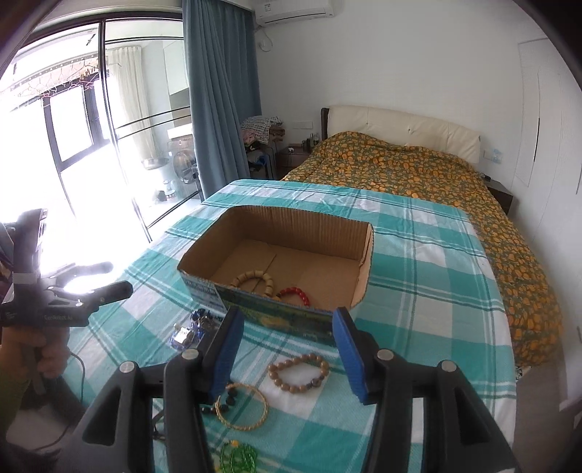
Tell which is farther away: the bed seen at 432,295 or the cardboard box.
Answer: the cardboard box
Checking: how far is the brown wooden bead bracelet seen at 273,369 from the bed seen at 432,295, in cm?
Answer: 30cm
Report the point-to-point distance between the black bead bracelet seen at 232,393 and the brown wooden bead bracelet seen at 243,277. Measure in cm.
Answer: 21cm
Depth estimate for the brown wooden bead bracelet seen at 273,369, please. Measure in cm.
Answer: 27cm
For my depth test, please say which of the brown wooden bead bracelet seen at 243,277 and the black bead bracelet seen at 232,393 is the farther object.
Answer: the brown wooden bead bracelet
